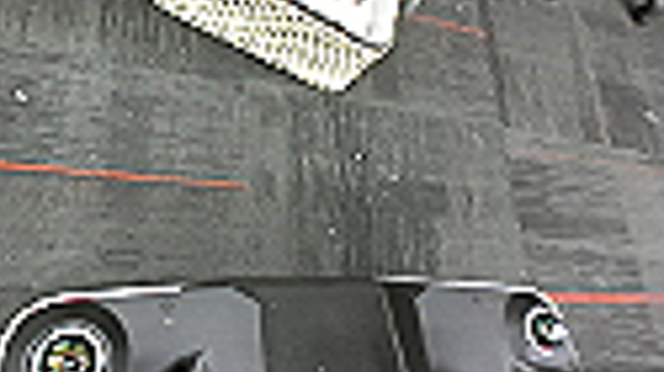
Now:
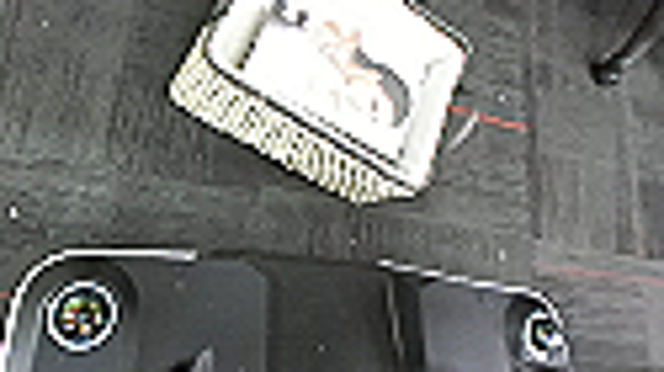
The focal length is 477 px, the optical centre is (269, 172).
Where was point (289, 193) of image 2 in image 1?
[270, 84]
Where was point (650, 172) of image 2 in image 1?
[606, 73]
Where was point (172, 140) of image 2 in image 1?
[158, 38]
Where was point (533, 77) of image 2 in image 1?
out of view
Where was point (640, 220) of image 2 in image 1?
[602, 113]
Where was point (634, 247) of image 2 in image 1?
[600, 136]
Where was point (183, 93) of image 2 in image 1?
out of view
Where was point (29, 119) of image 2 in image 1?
[28, 18]
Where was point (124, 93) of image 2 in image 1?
out of view
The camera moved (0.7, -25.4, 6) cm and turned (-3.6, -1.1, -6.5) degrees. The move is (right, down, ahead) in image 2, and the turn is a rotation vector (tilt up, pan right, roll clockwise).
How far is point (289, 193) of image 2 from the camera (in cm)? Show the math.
Match in image 1: (270, 84)
Lens distortion: small
Corrected for the turn = (270, 84) rotated by (3.6, 1.1, 6.5) degrees = (291, 54)
Disparity in y = 54 − 193 = -139 px
Pixels from centre = 54 − 172 = -118 px
Depth = (focal length × move down − pixels from centre × move ahead) / disparity = (477 × (-25.4) − (-118) × 6) / (-139) = (-12115.8 − (-708)) / (-139) = -11407.8 / (-139) = 82.1 cm
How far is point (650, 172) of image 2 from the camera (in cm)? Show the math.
Match in image 1: (606, 73)
Lens distortion: small
Corrected for the turn = (606, 73) rotated by (3.6, 1.1, 6.5) degrees = (635, 80)
Disparity in y = 80 − 172 = -92 px
Pixels from centre = 80 − 172 = -92 px
Depth = (focal length × move down − pixels from centre × move ahead) / disparity = (477 × (-25.4) − (-92) × 6) / (-92) = (-12115.8 − (-552)) / (-92) = -11563.8 / (-92) = 125.7 cm
